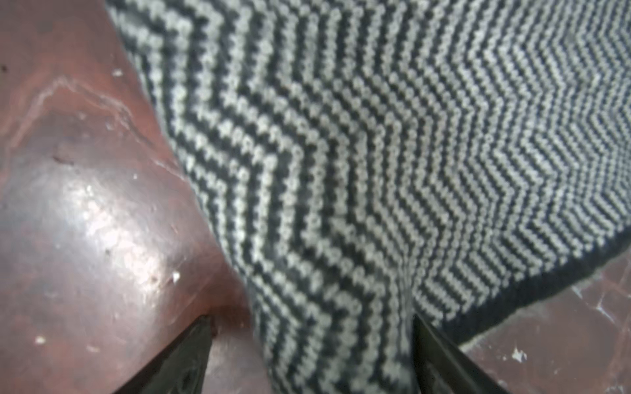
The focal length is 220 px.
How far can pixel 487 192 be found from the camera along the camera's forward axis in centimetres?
10.7

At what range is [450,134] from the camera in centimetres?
10.0

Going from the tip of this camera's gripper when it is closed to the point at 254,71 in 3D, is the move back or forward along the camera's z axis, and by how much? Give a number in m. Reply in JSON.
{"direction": "back", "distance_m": 0.024}

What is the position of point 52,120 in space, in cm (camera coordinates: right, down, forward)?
(-9.0, -2.6, 7.7)

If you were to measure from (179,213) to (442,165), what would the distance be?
11.6 centimetres

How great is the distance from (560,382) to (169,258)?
0.935 feet

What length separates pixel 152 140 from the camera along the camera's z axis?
0.282 feet

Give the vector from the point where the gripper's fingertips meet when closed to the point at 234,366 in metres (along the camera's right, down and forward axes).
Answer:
(-0.034, 0.021, 0.006)

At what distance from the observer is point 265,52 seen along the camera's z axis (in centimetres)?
7.2

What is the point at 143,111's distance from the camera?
84 mm

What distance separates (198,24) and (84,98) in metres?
0.051

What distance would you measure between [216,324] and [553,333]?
23.5 cm

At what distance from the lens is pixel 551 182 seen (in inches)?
4.50

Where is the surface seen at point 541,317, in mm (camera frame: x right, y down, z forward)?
(167, 79, 158)

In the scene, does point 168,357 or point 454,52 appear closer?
point 168,357

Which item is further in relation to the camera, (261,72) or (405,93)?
(405,93)

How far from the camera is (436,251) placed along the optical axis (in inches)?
4.12

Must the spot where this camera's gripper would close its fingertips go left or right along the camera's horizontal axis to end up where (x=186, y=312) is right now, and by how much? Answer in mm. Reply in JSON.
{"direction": "left", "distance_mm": 52}

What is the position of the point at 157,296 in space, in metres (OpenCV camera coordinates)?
(-0.062, 0.037, 0.090)

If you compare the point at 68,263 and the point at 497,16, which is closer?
the point at 68,263

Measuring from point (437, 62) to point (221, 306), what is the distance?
137 millimetres

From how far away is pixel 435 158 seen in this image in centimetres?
9.9

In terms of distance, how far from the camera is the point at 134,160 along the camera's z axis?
85 millimetres

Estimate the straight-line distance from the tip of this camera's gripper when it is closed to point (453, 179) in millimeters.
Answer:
89

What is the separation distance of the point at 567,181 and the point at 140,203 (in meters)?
0.204
